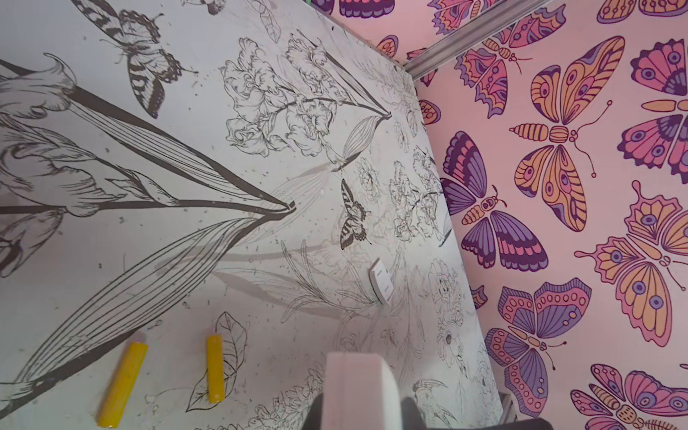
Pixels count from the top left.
**Question:** camera to the point at 350,308 distance pls
No need to be exact.
**Answer:** approx. 15 in

**Question:** What's the distance to the point at 47,259 from the camera position? No need to be exact.
**Answer:** approx. 8 in

**Question:** Depth of the point at 58,351 from the viewer? No need to be exact.
**Answer:** approx. 7 in

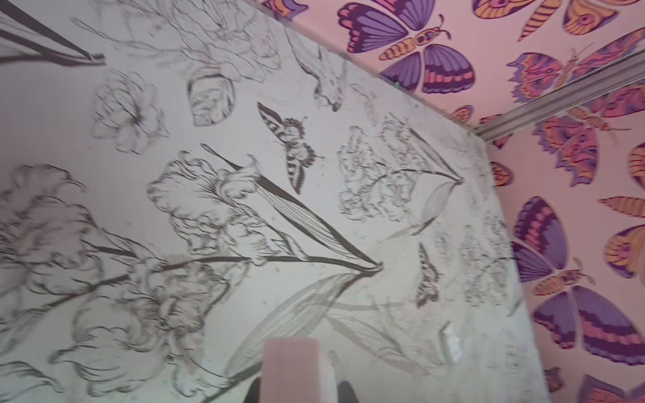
**Question:** camera to the point at 629,348 distance pls
No need to be exact.
**Answer:** approx. 25 in

**Question:** What's the distance to the point at 485,237 from the camera position? No need to be exact.
**Answer:** approx. 26 in

**Question:** Depth of the point at 147,0 from the viewer? No need to be exact.
**Answer:** approx. 11 in

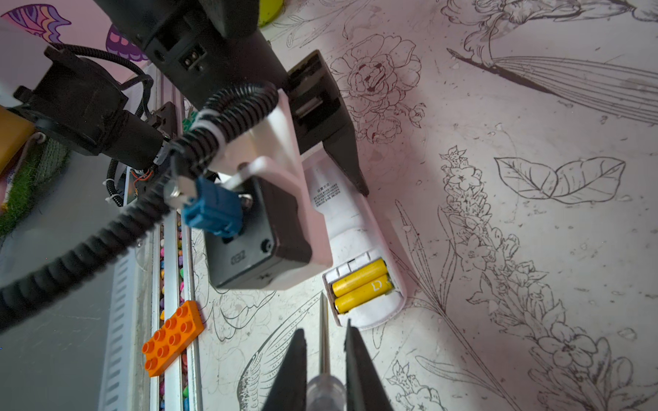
**Question:** camera to the point at 454,134 distance pls
No need to be exact.
**Answer:** approx. 8 in

**Question:** What's the distance to the point at 157,157 from the camera position? No need to be exact.
**Answer:** approx. 14 in

**Question:** Depth of the point at 377,26 from the viewer? No need to be exact.
**Answer:** approx. 11 in

